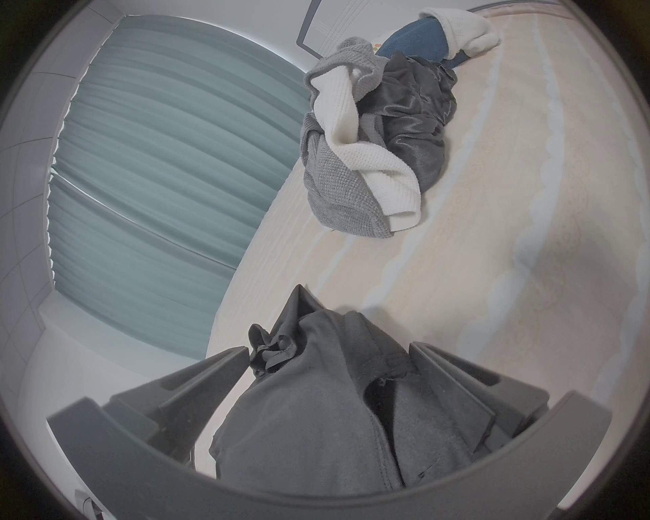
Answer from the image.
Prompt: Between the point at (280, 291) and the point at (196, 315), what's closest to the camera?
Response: the point at (280, 291)

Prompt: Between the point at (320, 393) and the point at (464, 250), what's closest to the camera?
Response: the point at (464, 250)

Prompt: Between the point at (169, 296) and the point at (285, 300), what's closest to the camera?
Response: the point at (285, 300)

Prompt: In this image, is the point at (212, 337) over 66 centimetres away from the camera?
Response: yes

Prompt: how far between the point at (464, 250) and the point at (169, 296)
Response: 205.2 centimetres

